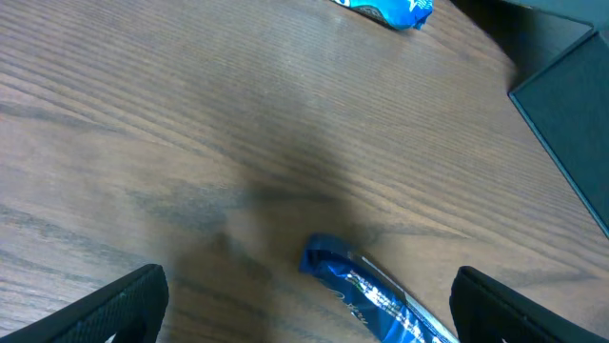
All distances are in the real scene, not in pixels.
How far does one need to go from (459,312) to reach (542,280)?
0.20m

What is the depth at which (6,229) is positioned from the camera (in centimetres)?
16.3

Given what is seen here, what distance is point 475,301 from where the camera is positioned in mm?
81

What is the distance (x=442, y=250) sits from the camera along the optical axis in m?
0.22

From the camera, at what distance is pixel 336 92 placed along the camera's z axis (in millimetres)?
249

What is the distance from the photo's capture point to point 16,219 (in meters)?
0.17

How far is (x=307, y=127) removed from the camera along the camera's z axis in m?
0.23

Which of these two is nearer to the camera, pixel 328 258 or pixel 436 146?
pixel 328 258

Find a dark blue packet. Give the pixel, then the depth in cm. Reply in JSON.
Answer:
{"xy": [370, 300], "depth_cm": 17.3}

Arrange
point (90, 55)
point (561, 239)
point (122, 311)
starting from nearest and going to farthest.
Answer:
point (122, 311)
point (90, 55)
point (561, 239)

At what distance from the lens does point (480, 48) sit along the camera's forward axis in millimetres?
315

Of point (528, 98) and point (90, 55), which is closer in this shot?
point (90, 55)

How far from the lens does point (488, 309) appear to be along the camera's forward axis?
0.247ft

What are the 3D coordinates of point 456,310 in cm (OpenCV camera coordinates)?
(4.5, 4.1, 9.2)

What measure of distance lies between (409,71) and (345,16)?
78 mm

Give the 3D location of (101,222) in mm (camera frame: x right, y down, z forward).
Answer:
(-117, 29, 175)

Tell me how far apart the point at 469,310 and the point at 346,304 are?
108 millimetres

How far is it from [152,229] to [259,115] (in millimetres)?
103
